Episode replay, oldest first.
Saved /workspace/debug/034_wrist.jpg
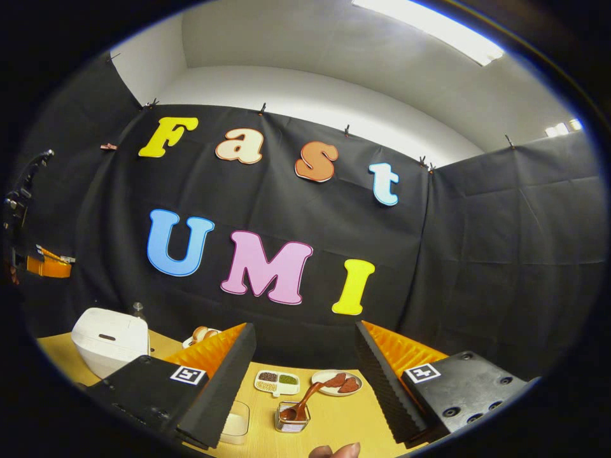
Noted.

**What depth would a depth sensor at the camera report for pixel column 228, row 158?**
I'd estimate 91.7 cm.

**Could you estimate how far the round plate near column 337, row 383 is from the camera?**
It's roughly 54.9 cm from the lens.

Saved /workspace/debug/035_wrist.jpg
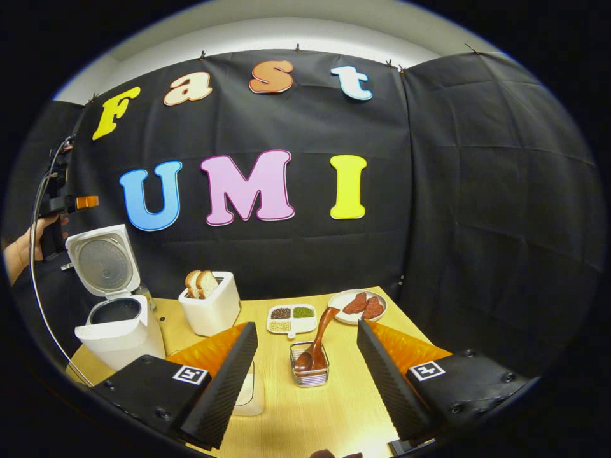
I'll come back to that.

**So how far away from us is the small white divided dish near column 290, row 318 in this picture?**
60.2 cm or so.

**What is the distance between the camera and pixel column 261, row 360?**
Estimated at 41.9 cm.

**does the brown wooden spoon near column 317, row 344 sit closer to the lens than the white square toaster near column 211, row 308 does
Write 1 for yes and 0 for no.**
1

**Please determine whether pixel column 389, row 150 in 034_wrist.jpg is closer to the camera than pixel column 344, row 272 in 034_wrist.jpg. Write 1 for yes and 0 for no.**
0

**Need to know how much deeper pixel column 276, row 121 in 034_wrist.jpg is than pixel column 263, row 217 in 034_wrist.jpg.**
Roughly 13.8 cm.

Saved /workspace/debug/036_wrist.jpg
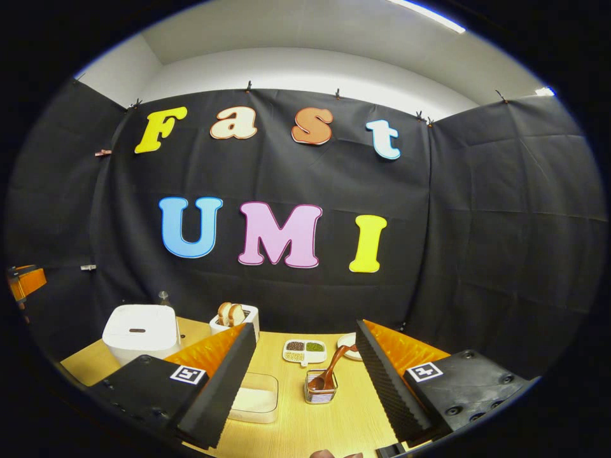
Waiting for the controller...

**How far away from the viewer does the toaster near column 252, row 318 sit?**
Estimated at 63.9 cm.

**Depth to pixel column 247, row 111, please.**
Pixel column 247, row 111 sits about 89.2 cm away.

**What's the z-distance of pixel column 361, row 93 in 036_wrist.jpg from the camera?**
That's 110.4 cm.

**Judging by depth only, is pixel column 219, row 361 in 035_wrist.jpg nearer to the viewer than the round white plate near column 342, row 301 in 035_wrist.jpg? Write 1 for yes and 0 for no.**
1

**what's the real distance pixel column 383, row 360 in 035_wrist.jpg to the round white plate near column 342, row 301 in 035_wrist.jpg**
roughly 64.2 cm

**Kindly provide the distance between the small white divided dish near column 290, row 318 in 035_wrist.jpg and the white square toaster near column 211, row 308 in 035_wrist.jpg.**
Roughly 25.4 cm in a straight line.

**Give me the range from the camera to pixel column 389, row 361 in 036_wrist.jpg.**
I'd say 7.7 cm.

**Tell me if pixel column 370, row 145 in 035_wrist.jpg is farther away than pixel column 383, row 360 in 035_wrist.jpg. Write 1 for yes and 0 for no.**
1

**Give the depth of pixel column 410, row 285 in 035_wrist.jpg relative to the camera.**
Looks like 90.9 cm.

